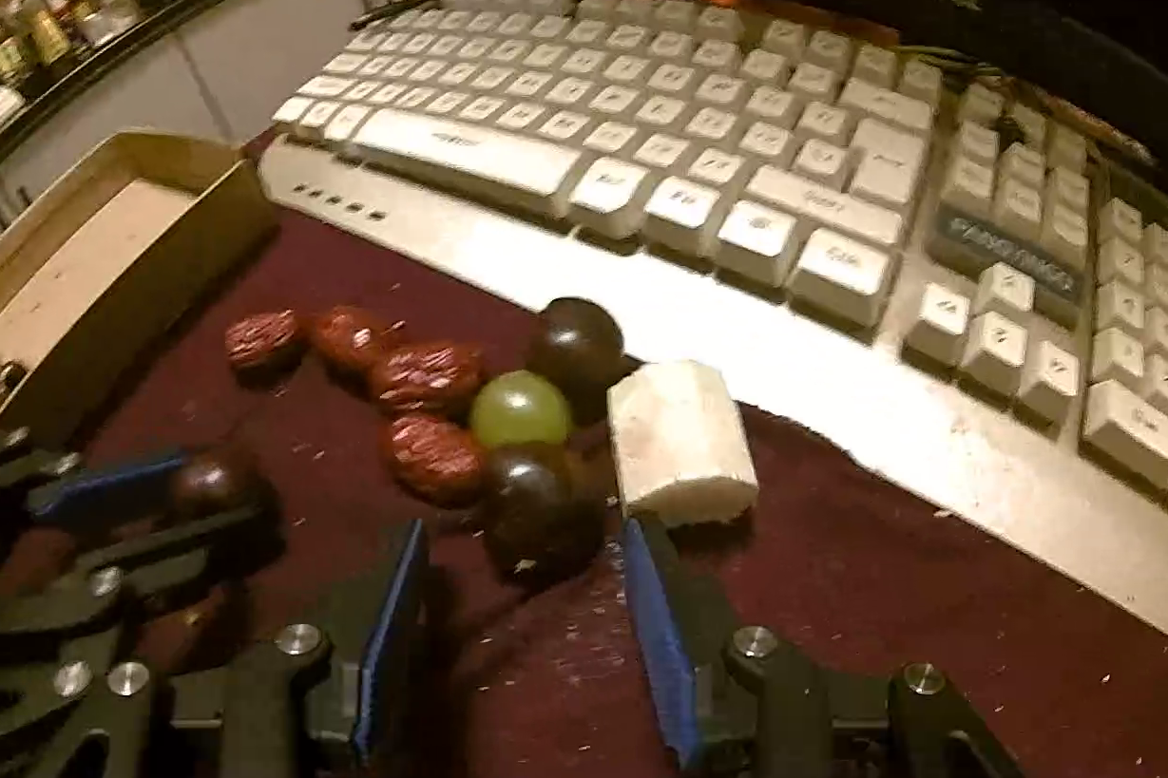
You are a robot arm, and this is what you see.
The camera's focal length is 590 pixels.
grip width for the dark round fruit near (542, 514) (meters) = 0.025
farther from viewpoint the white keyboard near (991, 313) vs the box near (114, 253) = box
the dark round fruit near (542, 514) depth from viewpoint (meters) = 0.115
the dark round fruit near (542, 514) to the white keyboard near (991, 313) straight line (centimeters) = 12.6
